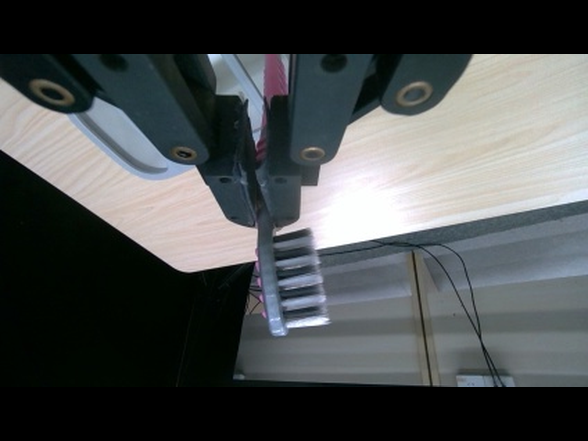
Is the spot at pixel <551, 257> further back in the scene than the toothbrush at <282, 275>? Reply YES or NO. YES
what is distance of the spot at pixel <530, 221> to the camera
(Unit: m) 1.26 m or so.
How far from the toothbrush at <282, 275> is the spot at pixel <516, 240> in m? Close to 1.63 m.
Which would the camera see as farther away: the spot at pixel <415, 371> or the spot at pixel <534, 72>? The spot at pixel <415, 371>, by depth.
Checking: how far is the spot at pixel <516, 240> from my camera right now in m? The depth is 1.36 m.
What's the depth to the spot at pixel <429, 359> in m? Around 1.20 m.
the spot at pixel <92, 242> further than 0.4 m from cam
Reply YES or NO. YES
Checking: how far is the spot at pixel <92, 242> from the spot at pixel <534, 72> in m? It's about 1.24 m.
